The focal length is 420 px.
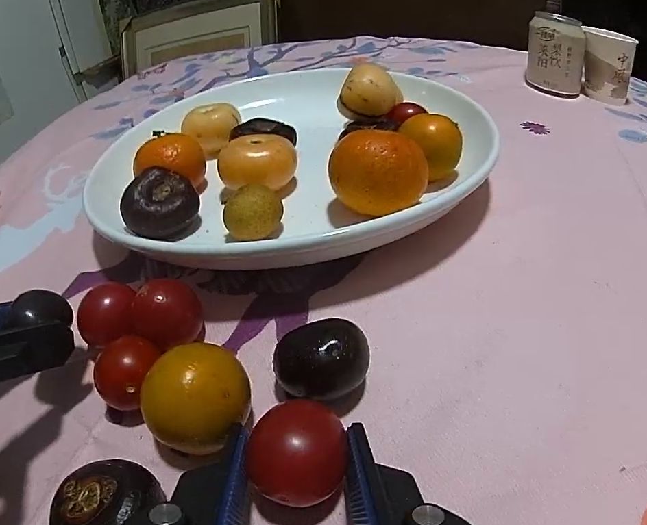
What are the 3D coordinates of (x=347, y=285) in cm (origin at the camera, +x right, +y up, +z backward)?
(1.1, -1.0, -18.7)

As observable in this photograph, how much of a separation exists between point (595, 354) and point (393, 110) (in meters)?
0.19

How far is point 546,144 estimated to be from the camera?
29.2cm

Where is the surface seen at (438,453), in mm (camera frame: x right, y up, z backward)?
(39, -61, -125)

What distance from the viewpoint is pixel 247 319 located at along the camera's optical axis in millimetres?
178

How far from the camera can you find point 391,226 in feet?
0.53

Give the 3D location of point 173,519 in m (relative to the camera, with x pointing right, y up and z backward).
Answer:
(-0.029, -0.049, -0.066)

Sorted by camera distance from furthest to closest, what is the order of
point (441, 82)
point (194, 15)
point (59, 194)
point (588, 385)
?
point (194, 15)
point (441, 82)
point (59, 194)
point (588, 385)

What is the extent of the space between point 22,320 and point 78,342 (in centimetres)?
4.4

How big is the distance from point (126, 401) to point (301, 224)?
12.0 centimetres

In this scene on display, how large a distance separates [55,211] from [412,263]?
10.80 inches

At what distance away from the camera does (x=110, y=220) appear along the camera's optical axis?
0.684 feet

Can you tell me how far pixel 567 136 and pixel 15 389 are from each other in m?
0.42

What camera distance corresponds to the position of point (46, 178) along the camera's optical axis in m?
0.32

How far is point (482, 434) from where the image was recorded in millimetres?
128

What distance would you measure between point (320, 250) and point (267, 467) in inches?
3.48

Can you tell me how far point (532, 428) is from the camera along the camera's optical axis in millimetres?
127

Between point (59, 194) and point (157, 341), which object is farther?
point (59, 194)

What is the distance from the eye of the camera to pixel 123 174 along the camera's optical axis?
0.865ft

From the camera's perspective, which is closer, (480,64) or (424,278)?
(424,278)

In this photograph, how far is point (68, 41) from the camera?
119.2cm

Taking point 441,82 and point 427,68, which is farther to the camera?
point 427,68

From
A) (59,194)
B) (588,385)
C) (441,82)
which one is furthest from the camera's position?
(441,82)
